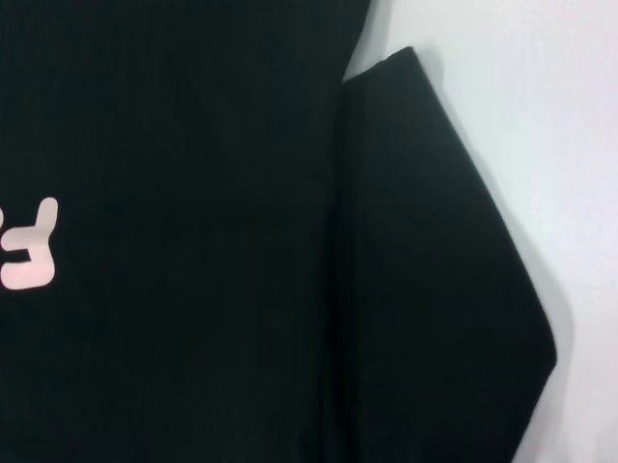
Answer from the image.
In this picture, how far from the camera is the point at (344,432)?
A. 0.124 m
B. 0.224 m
B
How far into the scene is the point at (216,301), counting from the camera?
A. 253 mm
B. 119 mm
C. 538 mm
A
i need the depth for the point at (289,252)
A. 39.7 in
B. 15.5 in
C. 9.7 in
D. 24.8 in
C
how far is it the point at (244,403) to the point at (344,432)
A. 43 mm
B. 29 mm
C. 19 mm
A
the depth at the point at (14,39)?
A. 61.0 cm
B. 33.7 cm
B
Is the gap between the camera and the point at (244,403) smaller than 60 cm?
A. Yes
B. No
A
